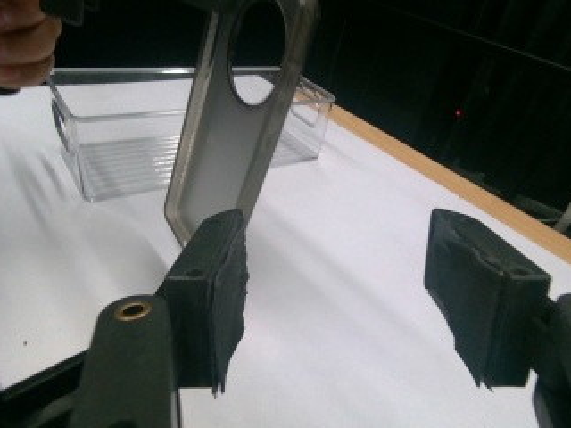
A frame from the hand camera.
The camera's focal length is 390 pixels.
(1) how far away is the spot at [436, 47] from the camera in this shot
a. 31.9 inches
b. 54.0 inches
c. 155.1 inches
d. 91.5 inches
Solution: b
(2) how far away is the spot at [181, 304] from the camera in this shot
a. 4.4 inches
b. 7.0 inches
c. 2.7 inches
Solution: c
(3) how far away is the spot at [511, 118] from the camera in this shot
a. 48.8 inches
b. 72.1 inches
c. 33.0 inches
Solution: b
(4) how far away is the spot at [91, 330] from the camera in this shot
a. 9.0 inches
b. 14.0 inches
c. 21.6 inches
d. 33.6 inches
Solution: a
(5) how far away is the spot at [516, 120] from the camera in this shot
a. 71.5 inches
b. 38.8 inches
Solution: a
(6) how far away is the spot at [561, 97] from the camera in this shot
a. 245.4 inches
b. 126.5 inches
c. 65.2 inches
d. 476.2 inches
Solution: c
